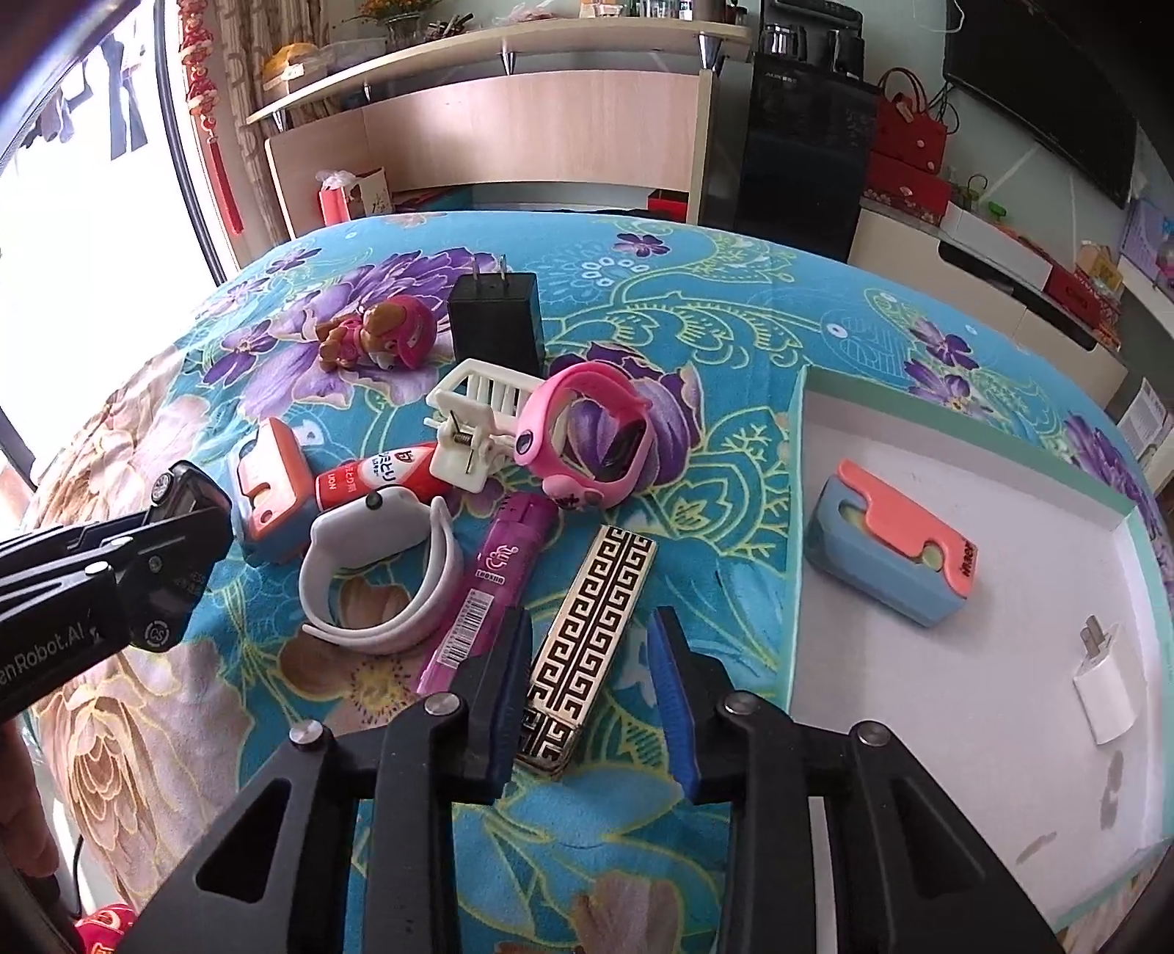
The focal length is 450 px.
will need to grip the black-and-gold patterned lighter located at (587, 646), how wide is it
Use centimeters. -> 2.2 cm
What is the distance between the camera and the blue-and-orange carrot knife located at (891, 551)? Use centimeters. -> 13.0 cm
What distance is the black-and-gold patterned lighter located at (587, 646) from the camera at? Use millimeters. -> 131 mm
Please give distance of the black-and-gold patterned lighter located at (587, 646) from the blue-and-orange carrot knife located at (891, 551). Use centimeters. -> 10.9 cm
